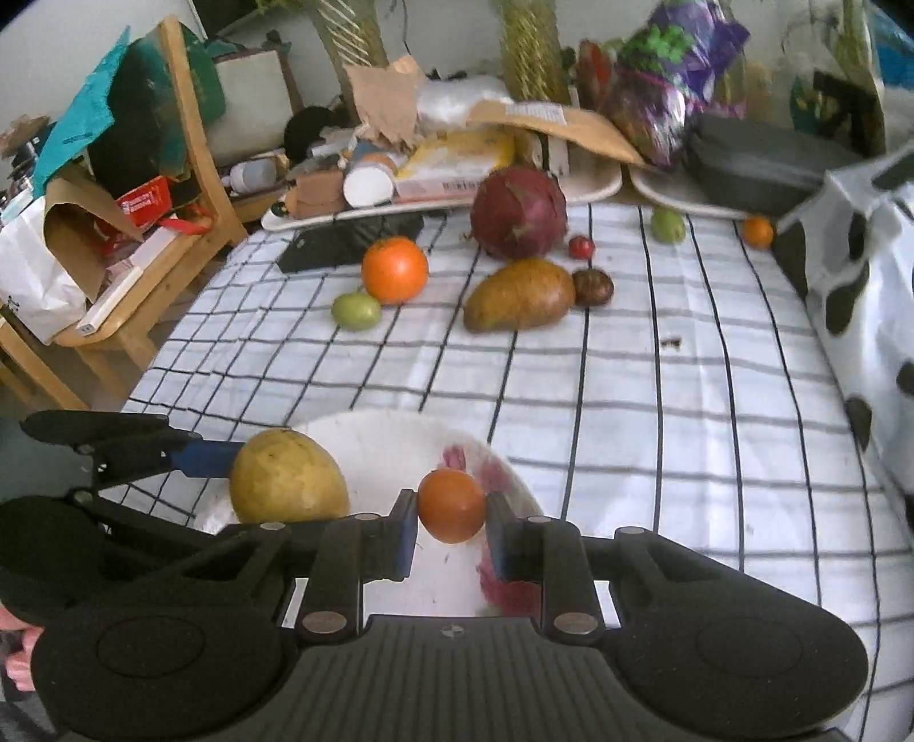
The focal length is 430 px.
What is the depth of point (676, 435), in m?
0.206
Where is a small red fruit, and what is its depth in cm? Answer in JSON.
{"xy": [582, 246], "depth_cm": 30.1}
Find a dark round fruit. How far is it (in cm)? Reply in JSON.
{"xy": [593, 285], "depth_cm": 26.8}
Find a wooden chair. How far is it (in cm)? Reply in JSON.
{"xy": [200, 150], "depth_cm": 65.9}
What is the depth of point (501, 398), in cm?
25.0
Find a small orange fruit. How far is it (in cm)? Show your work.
Pixel: (451, 504)
Edges: (451, 468), (451, 544)
Size in the image = 544 − 468 = 76 px
Actual size ≈ 2.5 cm
Depth = focal length × actual size ÷ size in the image = 430 × 2.5 ÷ 76 = 14.1 cm
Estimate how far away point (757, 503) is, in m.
0.171
